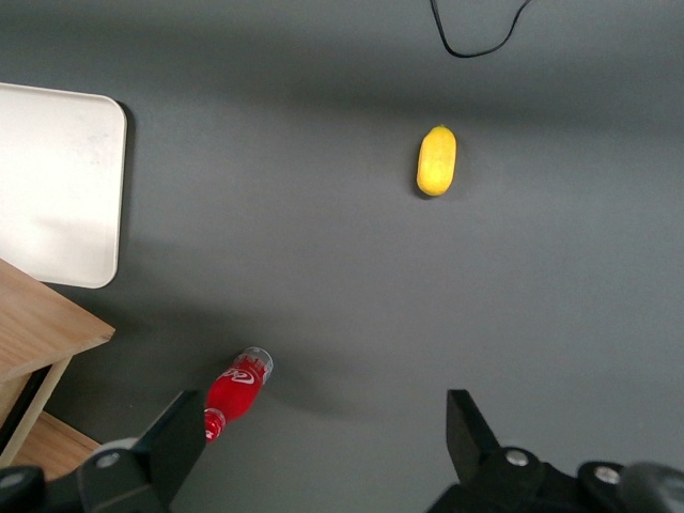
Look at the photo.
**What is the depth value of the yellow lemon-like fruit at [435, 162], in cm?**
Around 52 centimetres

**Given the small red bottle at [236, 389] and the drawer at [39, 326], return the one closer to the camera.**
The drawer

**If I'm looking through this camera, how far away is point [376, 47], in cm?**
Around 55 centimetres

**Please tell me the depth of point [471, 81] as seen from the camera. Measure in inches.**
Around 22 inches

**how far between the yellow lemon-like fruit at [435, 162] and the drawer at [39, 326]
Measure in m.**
Around 0.45 metres

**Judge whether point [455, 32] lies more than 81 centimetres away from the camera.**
No

